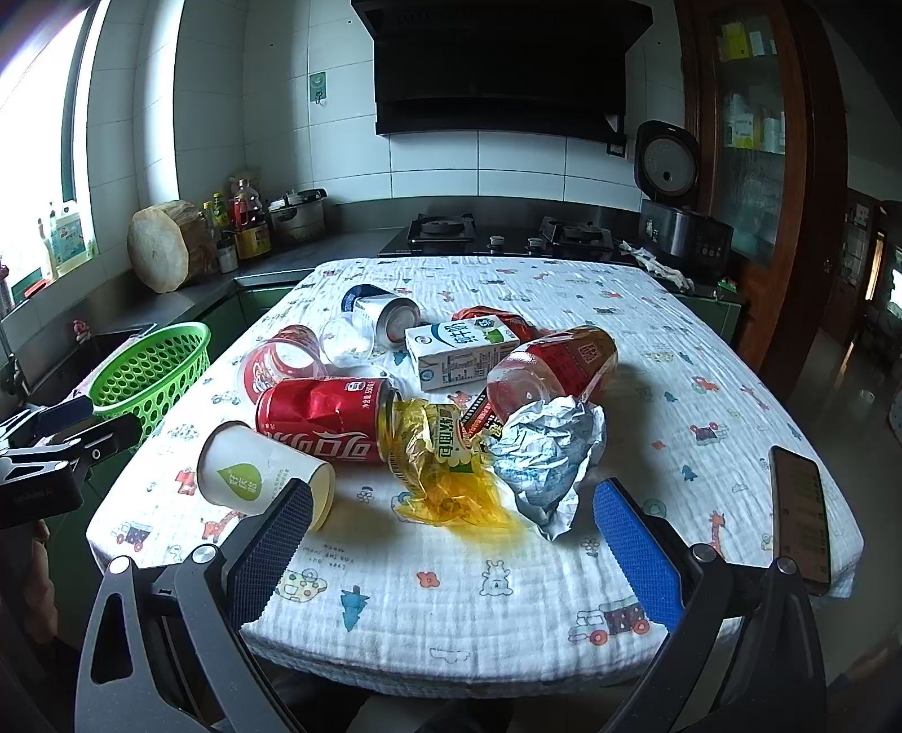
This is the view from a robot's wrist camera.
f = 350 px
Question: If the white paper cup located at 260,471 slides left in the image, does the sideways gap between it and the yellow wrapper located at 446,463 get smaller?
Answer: no

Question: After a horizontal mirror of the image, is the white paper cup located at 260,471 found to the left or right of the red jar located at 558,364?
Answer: right

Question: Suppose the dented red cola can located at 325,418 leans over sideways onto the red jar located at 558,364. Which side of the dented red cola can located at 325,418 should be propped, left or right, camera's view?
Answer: right

